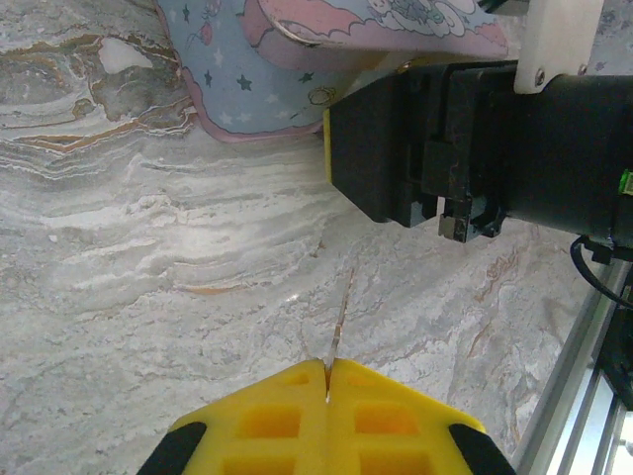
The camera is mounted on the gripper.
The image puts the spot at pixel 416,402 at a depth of 70 millimeters.
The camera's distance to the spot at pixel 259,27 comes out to 116 millimeters.
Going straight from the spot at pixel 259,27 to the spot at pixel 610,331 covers 387 millimeters.
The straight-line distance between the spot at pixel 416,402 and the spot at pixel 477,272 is 217 millimeters.
